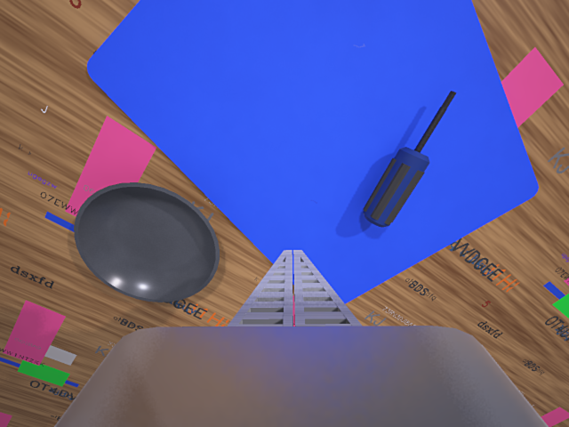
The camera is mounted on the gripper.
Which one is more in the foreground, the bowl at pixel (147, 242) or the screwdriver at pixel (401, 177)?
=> screwdriver
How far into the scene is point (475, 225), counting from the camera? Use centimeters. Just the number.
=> 21.7
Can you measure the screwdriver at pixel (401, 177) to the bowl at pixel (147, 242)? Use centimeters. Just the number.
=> 20.0
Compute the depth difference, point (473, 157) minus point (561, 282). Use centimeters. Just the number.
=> -5.7
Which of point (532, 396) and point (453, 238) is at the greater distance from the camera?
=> point (532, 396)
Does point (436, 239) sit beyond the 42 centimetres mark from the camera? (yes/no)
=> no
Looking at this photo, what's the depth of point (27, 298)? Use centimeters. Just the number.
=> 24.0
